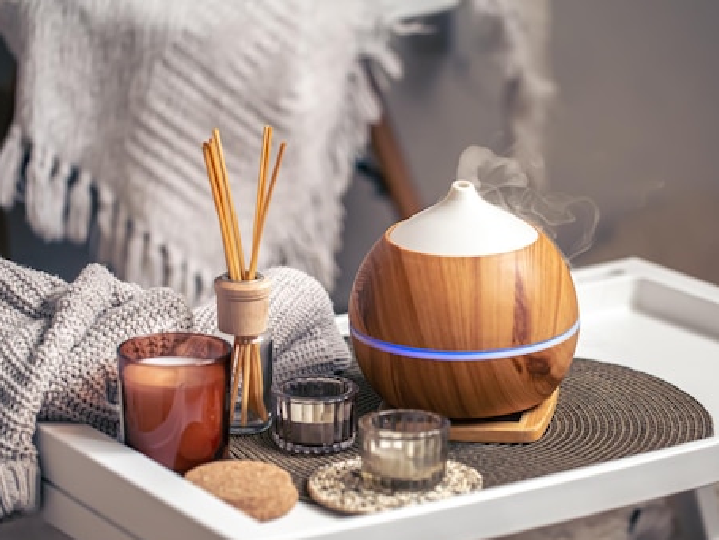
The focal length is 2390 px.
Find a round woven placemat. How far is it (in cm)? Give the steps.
Pixel: (567, 441)
Edges: (235, 455), (705, 412)
Size in the image = sqrt((705 - 235)^2 + (455 - 412)^2) = 472 px
Actual size ≈ 35.2 cm
Distance from the camera = focal length * actual size / size in the image = 2390 * 35.2 / 472 = 178.2 cm
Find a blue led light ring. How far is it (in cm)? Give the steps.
Pixel: (463, 353)
Edges: (353, 338), (577, 331)
Size in the image = sqrt((577 - 353)^2 + (338 - 331)^2) = 224 px
Actual size ≈ 16.1 cm
Distance from the camera = focal length * actual size / size in the image = 2390 * 16.1 / 224 = 171.8 cm
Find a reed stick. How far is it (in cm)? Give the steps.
Pixel: (235, 260)
Edges: (216, 130), (244, 422)
Size in the image = sqrt((244 - 216)^2 + (422 - 130)^2) = 293 px
Actual size ≈ 21.4 cm
Distance from the camera = focal length * actual size / size in the image = 2390 * 21.4 / 293 = 174.6 cm
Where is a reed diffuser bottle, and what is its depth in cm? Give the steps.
Pixel: (244, 292)
Edges: (216, 130), (254, 431)
Size in the image = sqrt((254 - 216)^2 + (431 - 130)^2) = 303 px
Actual size ≈ 22.0 cm
Distance from the camera = focal length * actual size / size in the image = 2390 * 22.0 / 303 = 173.5 cm
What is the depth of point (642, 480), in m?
1.670
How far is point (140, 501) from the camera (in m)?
1.583
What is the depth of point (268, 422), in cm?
177.2
